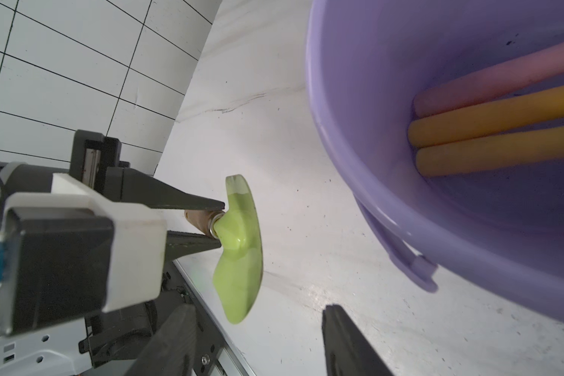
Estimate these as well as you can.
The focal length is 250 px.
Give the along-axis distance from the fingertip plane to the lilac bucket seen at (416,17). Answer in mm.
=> 146 millimetres.
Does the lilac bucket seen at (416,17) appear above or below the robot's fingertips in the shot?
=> Above.
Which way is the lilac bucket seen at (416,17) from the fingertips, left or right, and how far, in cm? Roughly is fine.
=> 11 centimetres right.
